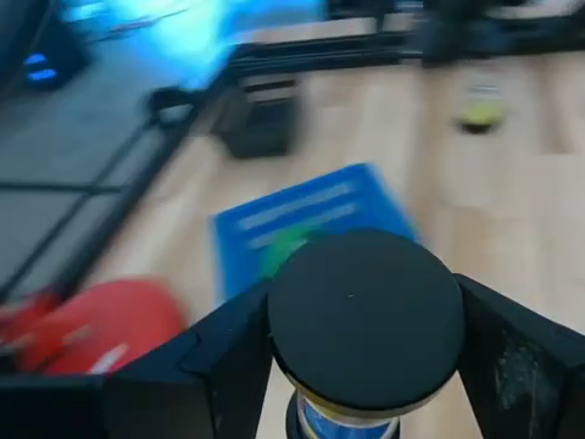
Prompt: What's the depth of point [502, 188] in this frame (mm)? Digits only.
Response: 374

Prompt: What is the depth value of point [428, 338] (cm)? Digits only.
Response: 8.1

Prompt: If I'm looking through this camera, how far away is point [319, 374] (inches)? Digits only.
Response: 3.1

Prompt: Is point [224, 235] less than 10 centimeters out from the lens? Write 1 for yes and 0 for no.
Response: 0

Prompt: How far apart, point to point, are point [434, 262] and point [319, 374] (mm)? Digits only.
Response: 38

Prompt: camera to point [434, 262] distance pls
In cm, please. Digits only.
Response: 9.3

